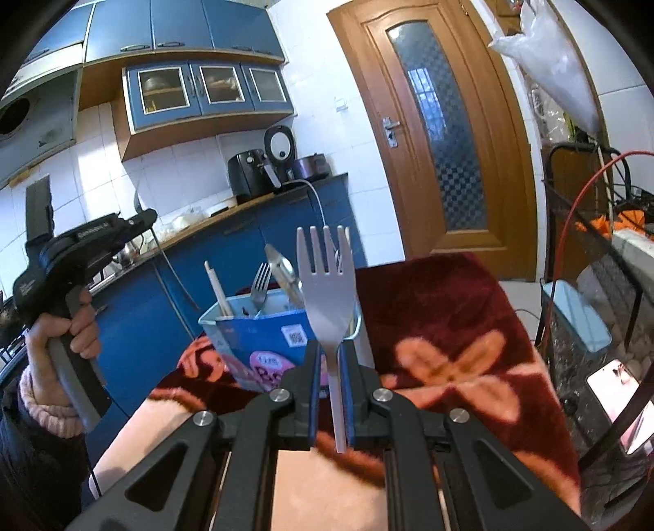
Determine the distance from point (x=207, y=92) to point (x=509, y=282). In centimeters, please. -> 199.1cm.
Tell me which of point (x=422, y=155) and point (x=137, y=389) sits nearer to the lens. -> Point (x=137, y=389).
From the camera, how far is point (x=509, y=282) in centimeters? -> 122.3cm.
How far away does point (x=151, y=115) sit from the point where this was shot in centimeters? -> 69.8cm.
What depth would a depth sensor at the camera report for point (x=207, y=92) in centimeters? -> 89.1cm.
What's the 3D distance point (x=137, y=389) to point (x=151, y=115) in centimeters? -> 109.1cm.
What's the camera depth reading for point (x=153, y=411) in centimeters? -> 29.6cm.
